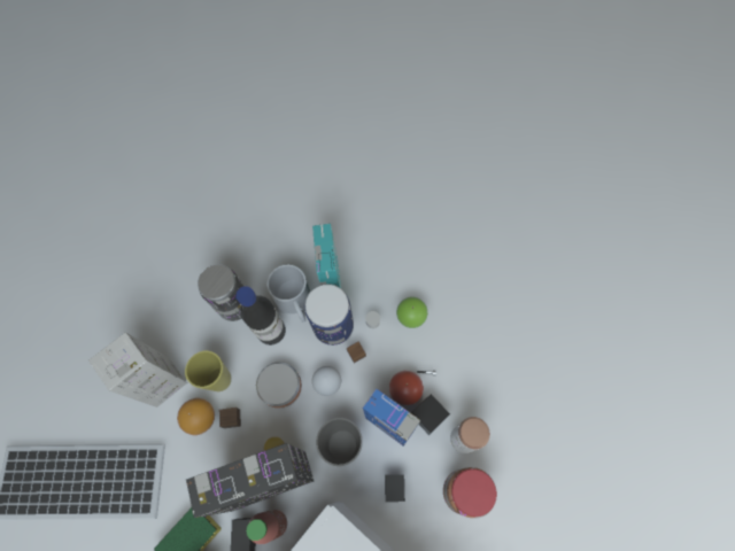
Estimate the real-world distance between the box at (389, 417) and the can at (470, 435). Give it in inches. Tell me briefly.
5.5 inches
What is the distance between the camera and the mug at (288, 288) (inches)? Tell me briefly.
The depth is 46.3 inches.
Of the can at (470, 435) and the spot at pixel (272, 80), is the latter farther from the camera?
Yes.
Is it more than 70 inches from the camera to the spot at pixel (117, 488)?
No.
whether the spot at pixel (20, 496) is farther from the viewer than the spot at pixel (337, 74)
No.
